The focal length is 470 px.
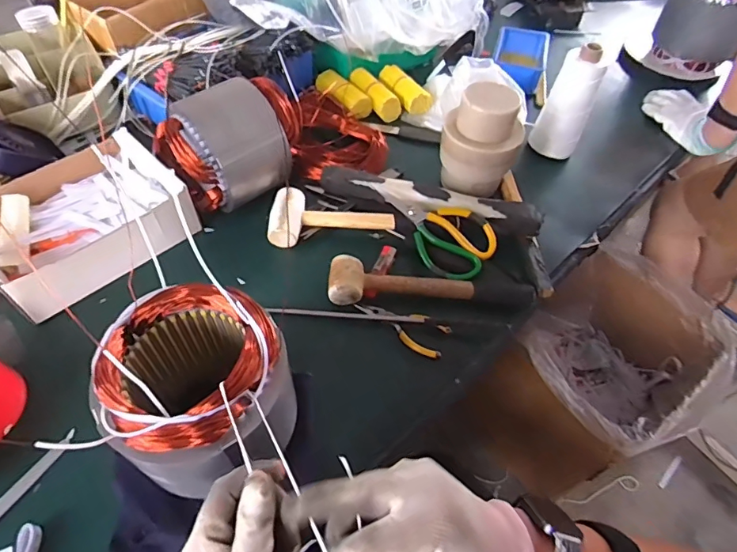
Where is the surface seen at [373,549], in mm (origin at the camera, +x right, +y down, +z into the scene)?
(3, 166, 288)

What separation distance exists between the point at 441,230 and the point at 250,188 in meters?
0.267

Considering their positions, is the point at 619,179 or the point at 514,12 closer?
the point at 619,179

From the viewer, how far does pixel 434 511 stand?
0.294 m

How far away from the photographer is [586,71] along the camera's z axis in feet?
2.298

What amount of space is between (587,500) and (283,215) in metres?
1.134

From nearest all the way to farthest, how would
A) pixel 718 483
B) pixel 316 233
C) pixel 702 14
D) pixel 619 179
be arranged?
pixel 316 233 < pixel 619 179 < pixel 702 14 < pixel 718 483

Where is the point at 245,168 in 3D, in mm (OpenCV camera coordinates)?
(-163, -142, 621)

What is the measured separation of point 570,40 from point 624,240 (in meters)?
1.080

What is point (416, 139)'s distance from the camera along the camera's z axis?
2.680 feet

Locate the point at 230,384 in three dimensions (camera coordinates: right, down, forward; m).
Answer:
(-0.101, 0.080, 0.346)

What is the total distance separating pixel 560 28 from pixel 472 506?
3.970 feet

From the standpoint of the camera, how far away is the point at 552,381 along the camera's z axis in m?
0.888

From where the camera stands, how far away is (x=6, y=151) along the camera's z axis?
0.650 meters

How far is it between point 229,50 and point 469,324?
54.9 centimetres

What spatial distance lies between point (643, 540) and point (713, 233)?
2.580 feet

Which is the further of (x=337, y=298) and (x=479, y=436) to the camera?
(x=479, y=436)

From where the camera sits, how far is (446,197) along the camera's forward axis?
0.682 meters

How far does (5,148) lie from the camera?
25.83 inches

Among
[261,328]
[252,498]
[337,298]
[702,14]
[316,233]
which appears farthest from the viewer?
[702,14]

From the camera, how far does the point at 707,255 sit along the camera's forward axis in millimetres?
1175

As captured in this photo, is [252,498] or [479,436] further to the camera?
[479,436]

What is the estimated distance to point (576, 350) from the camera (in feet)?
3.884
